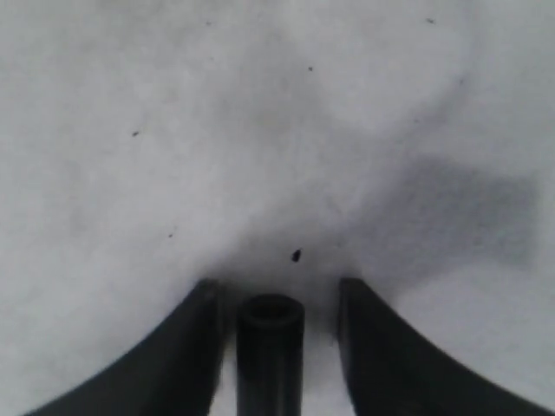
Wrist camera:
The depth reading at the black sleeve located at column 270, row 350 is 10.5 centimeters.
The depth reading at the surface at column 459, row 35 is 10.8 centimeters.
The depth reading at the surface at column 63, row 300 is 11.8 centimeters.
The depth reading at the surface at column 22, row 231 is 11.3 centimeters.
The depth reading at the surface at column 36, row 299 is 11.8 centimeters.
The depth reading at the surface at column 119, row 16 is 10.3 centimeters.
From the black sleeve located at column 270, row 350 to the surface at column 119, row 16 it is 8.9 centimeters.
